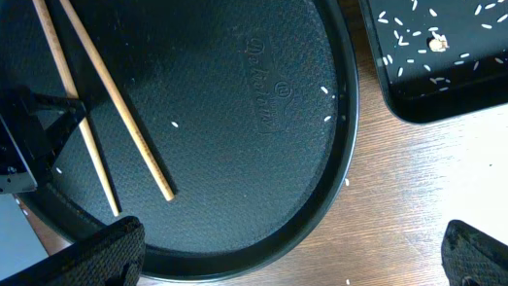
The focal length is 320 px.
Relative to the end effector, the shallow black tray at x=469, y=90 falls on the right.
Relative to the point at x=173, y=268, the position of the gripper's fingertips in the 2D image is higher.
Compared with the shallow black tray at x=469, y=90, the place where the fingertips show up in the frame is lower.
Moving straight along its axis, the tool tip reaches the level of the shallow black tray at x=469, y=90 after 15.1 cm.
